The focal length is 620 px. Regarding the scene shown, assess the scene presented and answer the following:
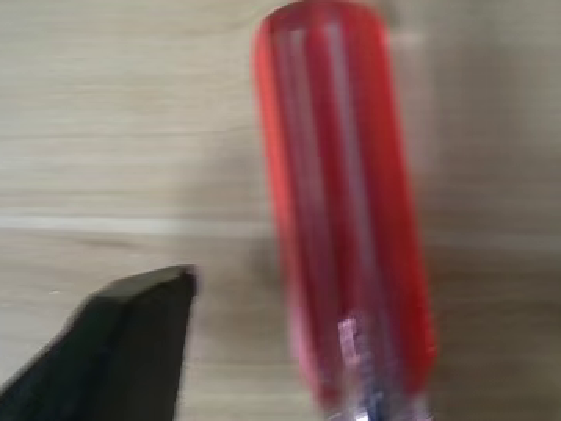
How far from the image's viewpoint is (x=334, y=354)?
9.8 cm

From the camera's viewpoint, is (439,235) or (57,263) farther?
(57,263)

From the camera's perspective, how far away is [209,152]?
0.120 metres

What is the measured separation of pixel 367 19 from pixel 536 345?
62mm

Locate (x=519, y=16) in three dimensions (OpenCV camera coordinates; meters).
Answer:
(0.042, -0.034, 0.105)

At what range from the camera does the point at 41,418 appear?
0.214 feet

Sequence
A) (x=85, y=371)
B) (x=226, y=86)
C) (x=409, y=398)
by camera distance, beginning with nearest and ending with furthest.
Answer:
(x=85, y=371), (x=409, y=398), (x=226, y=86)

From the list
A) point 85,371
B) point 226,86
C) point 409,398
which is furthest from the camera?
point 226,86

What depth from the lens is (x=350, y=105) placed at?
0.102 metres

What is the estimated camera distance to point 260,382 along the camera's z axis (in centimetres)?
11.3

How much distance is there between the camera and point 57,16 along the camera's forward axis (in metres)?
0.131

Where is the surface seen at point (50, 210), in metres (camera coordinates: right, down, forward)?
(-0.045, 0.000, 0.129)

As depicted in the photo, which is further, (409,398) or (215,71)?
(215,71)

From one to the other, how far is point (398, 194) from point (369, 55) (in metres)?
0.024

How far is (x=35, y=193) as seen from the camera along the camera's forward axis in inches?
5.13

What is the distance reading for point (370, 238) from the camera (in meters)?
0.098

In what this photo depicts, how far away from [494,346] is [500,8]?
59mm

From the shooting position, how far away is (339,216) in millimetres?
99

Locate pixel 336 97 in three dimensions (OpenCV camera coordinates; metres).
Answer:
(0.009, -0.018, 0.102)

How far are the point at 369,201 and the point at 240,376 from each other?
4.1 centimetres

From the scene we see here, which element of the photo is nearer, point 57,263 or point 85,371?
point 85,371

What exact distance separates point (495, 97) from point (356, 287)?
0.135 ft

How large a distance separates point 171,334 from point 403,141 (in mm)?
52
